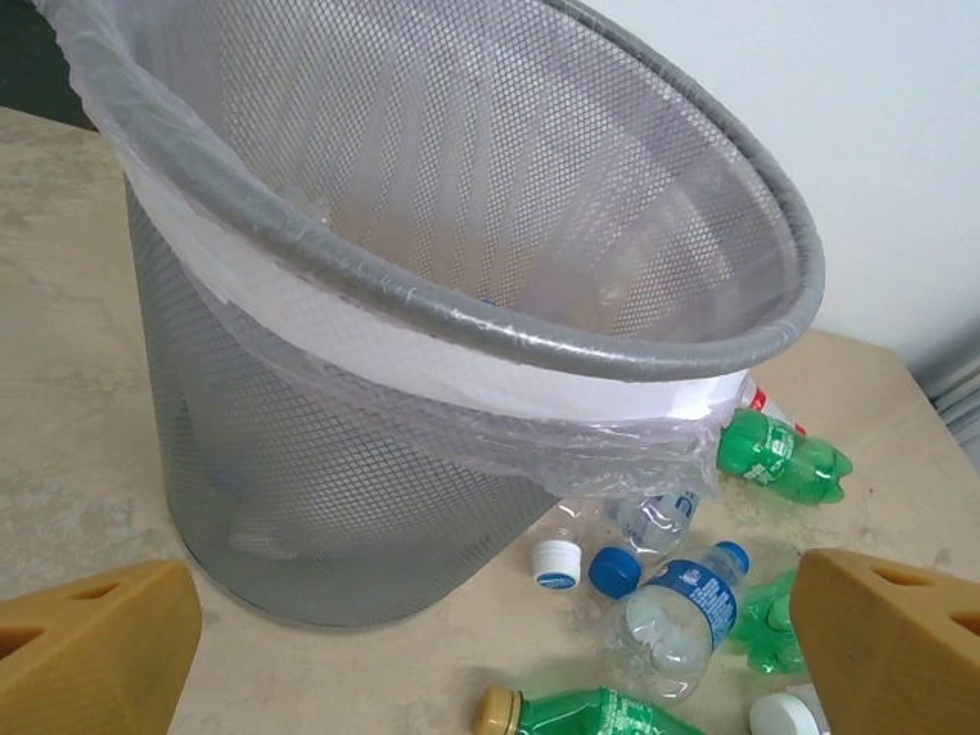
> With respect to the gripper, is the white cap at (556, 558) located on the left or on the right? Use a full sentence.
The lateral correction needed for the white cap at (556, 558) is to the right.
> How far from the tips of my gripper is the blue cap at (614, 570)? (Unit: cm) Use a full sentence.
Measured from the fingertips, the blue cap at (614, 570) is 32.7 cm away.
> How far into the scene is the white cap at (556, 558), counting from the camera? (Unit: cm) Use a full sentence.
From where the picture was taken, the white cap at (556, 558) is about 37.4 cm away.
